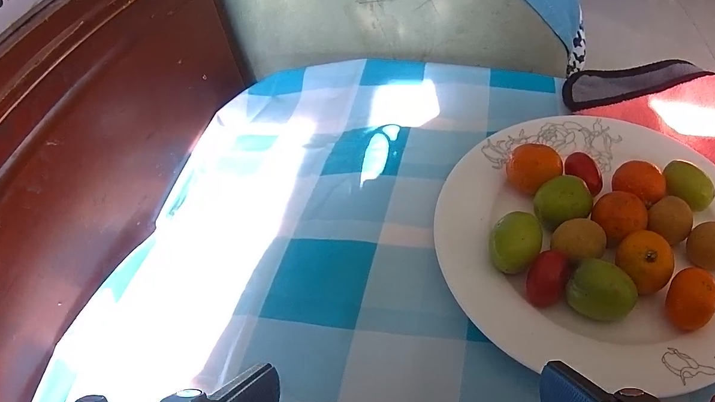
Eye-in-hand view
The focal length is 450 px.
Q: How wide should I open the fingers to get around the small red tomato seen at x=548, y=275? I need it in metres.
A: I'd estimate 0.020 metres.
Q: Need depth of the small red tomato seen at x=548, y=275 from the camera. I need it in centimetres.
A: Somewhere near 20.8 centimetres.
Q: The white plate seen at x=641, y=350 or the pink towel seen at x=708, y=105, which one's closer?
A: The white plate is in front.
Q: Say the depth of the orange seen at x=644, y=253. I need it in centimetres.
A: Depth: 19.6 centimetres.
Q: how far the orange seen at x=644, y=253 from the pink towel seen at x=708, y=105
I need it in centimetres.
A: That's roughly 18.3 centimetres.
